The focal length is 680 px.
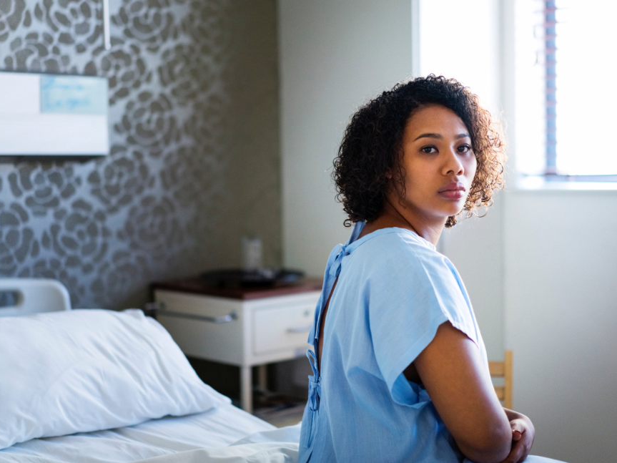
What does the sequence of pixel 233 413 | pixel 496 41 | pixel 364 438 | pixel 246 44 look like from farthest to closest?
pixel 246 44, pixel 496 41, pixel 233 413, pixel 364 438

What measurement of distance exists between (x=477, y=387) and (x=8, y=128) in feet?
5.82

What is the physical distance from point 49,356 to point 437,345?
44.4 inches

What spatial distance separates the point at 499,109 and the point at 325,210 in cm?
81

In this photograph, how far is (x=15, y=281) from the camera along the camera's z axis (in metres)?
2.14

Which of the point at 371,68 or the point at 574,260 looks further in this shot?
the point at 371,68

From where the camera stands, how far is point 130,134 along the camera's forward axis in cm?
254

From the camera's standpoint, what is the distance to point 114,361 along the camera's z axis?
184cm

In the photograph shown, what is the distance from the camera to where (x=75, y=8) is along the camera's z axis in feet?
7.74

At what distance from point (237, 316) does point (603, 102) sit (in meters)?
1.40

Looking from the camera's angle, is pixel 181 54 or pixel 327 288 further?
pixel 181 54

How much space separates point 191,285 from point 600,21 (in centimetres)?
165

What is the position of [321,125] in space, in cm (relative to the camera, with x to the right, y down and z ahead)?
(5, -43, 278)

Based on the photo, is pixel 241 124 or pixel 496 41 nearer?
pixel 496 41

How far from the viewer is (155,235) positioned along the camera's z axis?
2.62 metres

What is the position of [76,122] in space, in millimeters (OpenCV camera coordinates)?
(-792, -370, 2325)

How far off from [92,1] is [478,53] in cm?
135

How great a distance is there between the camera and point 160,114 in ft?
8.61

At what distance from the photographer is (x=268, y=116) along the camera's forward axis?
295 centimetres

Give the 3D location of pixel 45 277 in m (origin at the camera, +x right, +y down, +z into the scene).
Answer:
(-0.90, 0.16, 2.32)

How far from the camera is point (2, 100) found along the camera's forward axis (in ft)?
7.08

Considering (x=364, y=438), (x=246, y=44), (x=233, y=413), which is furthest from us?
(x=246, y=44)

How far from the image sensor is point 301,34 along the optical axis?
9.32 ft
